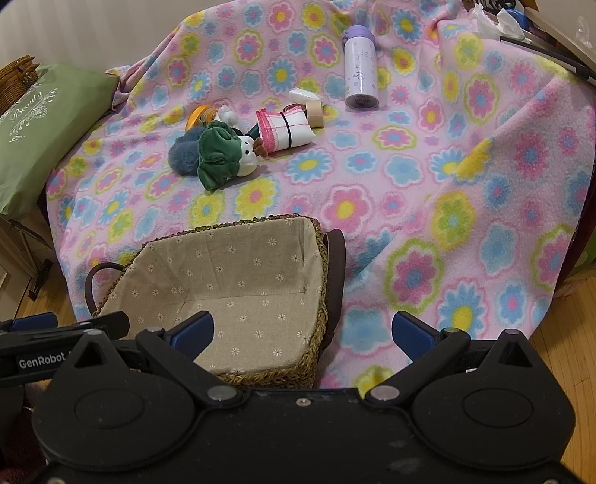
Need depth of point (436, 94) from the camera. [inches] Leave out the unit.

14.4

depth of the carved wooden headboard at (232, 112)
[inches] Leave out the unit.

No carved wooden headboard in view.

Point (295, 81) — depth, in inches? Leave out the unit.

19.2

Depth reading at the woven basket at (317, 238), in inches? Leave out the unit.

10.2

Say whether the lilac-capped white bottle is located less than 31 in from the camera that shot this. True or false?

True.

